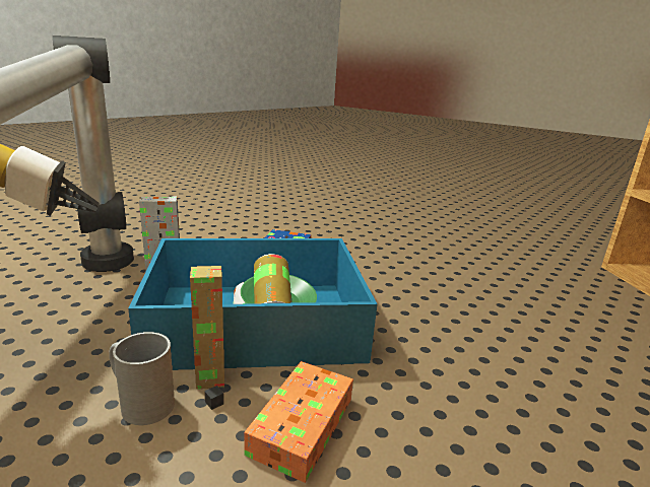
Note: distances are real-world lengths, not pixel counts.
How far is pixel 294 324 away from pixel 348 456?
0.221m

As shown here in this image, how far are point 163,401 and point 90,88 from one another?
0.693m

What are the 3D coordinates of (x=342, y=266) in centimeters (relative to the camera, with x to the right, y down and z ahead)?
(3.8, 5.0, 97.3)

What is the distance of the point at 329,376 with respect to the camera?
68.5cm

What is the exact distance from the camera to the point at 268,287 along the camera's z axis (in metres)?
0.758

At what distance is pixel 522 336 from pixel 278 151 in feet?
6.502

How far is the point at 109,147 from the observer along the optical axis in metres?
0.997

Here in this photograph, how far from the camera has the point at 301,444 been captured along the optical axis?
55.8cm

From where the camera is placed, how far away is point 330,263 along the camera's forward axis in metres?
1.031

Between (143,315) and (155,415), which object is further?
(143,315)

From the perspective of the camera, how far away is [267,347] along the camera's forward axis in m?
0.745

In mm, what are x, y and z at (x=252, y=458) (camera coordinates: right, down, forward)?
(-96, 282, 579)

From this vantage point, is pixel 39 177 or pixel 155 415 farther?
pixel 155 415

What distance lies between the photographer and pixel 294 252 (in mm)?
1005

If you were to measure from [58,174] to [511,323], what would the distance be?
2.875 feet

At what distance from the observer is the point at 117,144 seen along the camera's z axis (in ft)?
8.396
